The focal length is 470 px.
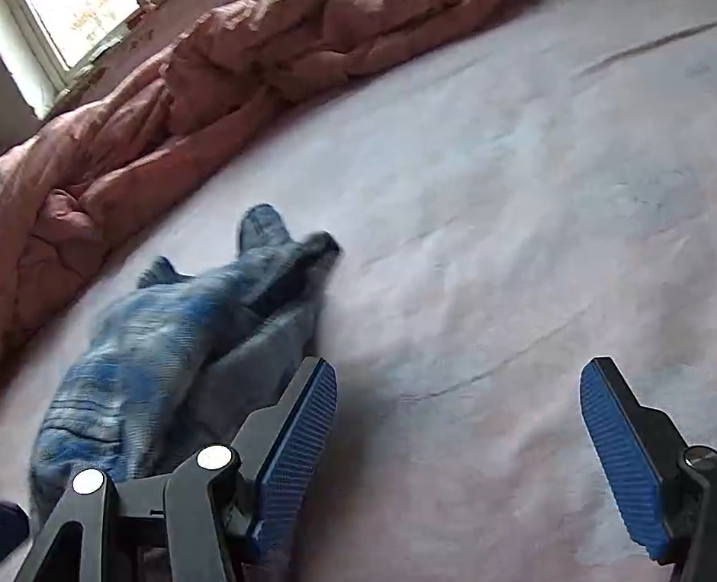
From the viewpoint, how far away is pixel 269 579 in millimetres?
170

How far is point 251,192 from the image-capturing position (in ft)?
1.75

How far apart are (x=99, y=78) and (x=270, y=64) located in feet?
3.08

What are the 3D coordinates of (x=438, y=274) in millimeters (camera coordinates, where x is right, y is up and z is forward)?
(46, 9, 267)

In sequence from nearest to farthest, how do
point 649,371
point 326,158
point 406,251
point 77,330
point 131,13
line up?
point 649,371
point 406,251
point 326,158
point 77,330
point 131,13

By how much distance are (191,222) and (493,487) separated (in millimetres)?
513

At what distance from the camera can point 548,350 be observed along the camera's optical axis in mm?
191

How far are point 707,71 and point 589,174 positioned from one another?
15.2cm

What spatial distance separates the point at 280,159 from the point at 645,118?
1.384 ft

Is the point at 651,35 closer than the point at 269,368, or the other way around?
the point at 269,368

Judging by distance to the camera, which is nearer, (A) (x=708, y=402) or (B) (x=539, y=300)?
(A) (x=708, y=402)

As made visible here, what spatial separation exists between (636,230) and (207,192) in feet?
1.84

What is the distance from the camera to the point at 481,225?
27.8cm

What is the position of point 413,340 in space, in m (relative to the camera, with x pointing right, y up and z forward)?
(0.028, -0.025, 0.239)

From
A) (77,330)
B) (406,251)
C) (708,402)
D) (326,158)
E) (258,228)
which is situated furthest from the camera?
(77,330)

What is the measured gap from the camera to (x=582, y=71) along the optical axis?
1.149ft

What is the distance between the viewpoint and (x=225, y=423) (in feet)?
0.69

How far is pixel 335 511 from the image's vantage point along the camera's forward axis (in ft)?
0.64

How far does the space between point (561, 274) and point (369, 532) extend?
151 mm

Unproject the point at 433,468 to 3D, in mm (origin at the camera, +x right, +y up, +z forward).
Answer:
(28, -74, 184)

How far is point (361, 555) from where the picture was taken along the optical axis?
172mm

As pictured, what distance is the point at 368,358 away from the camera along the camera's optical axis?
0.816ft

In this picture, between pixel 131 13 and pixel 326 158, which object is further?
pixel 131 13
